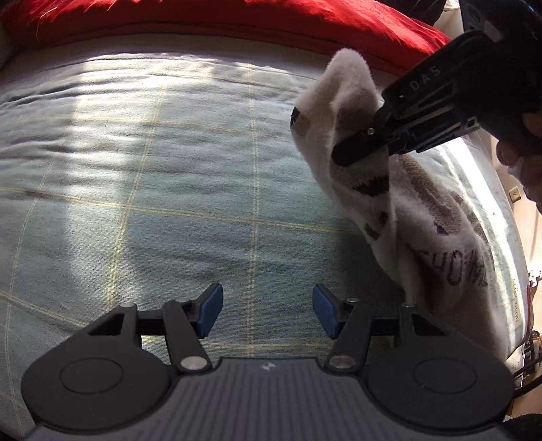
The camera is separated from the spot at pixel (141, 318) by 8.9 centimetres.
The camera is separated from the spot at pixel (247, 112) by 38.5 centimetres.
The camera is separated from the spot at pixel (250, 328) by 25.7 centimetres.
